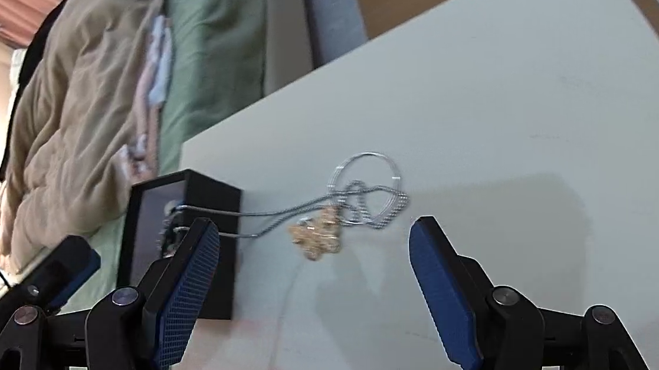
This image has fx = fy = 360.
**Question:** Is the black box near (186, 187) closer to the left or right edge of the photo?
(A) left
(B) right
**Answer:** (A)

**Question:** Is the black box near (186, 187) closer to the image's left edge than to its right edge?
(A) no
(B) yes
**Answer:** (B)

